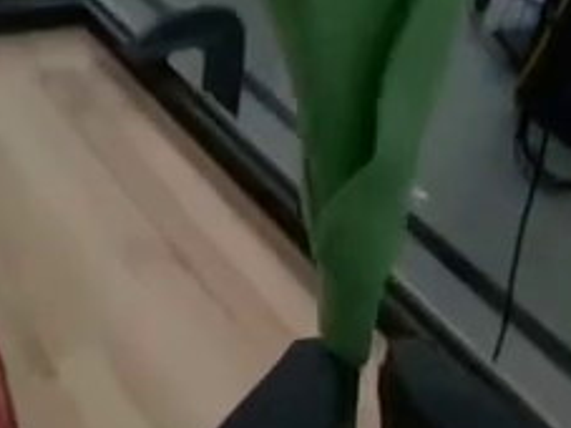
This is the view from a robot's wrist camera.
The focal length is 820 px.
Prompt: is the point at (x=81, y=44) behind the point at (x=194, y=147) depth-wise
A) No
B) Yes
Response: B)

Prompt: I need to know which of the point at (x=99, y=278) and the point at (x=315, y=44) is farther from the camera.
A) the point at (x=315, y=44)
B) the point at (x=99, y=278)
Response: B)

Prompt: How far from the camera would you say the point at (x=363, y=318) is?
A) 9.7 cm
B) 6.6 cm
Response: A)

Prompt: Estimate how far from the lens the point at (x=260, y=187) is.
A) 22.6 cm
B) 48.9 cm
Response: B)

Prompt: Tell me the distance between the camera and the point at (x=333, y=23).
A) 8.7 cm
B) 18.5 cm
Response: A)

